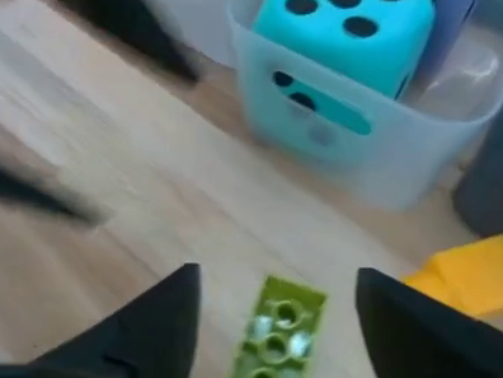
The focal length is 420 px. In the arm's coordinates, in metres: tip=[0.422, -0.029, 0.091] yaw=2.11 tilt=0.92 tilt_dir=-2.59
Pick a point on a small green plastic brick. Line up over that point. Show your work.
Small green plastic brick: pixel (273, 351)
Going straight down, the gripper lands at: (271, 357)
Error right in the image ~ 0.002 m
Error up in the image ~ 0.003 m
Image right, in the arm's axes = (cos(yaw), sin(yaw)) = (cos(2.11), sin(2.11)) = (-0.513, 0.858)
Image up, in the arm's axes = (-sin(yaw), cos(yaw)) = (-0.858, -0.513)
Move = error right * image right + error up * image up = 0.002 * (-0.513, 0.858) + 0.003 * (-0.858, -0.513) = (-0.004, 0.000) m
New position = tip + move = (0.422, -0.029) + (-0.004, 0.000) = (0.418, -0.029) m
Distance to move = sqrt((-0.004)**2 + 0.000**2) = 0.004 m
Lined up before the move (within 0.02 m)? 0.004 < 0.02, so yes
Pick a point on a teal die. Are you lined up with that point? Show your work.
Teal die: pixel (344, 32)
Going straight down, the gripper lands at: (271, 357)
Error right in the image ~ 0.038 m
Error up in the image ~ 0.133 m
Image right, in the arm's axes = (cos(yaw), sin(yaw)) = (cos(2.11), sin(2.11)) = (-0.513, 0.858)
Image up, in the arm's axes = (-sin(yaw), cos(yaw)) = (-0.858, -0.513)
Move = error right * image right + error up * image up = 0.038 * (-0.513, 0.858) + 0.133 * (-0.858, -0.513) = (-0.134, -0.036) m
New position = tip + move = (0.422, -0.029) + (-0.134, -0.036) = (0.288, -0.065) m
Distance to move = sqrt((-0.134)**2 + (-0.036)**2) = 0.139 m
Lined up (within 0.02 m)? 0.139 >= 0.02, so no
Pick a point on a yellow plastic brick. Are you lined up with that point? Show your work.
Yellow plastic brick: pixel (474, 276)
Going straight down, the gripper lands at: (271, 357)
Error right in the image ~ 0.094 m
Error up in the image ~ 0.033 m
Image right, in the arm's axes = (cos(yaw), sin(yaw)) = (cos(2.11), sin(2.11)) = (-0.513, 0.858)
Image up, in the arm's axes = (-sin(yaw), cos(yaw)) = (-0.858, -0.513)
Move = error right * image right + error up * image up = 0.094 * (-0.513, 0.858) + 0.033 * (-0.858, -0.513) = (-0.077, 0.064) m
New position = tip + move = (0.422, -0.029) + (-0.077, 0.064) = (0.345, 0.035) m
Distance to move = sqrt((-0.077)**2 + 0.064**2) = 0.100 m
Lined up (within 0.02 m)? 0.100 >= 0.02, so no
